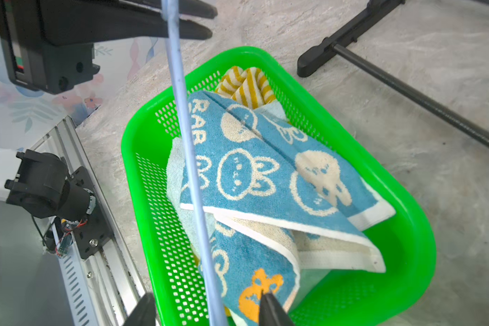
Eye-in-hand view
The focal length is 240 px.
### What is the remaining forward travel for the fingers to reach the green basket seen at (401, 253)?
95 mm

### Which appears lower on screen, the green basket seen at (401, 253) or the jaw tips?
the jaw tips

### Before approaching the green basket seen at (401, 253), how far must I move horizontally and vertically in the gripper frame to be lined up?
165 mm right / 64 mm down

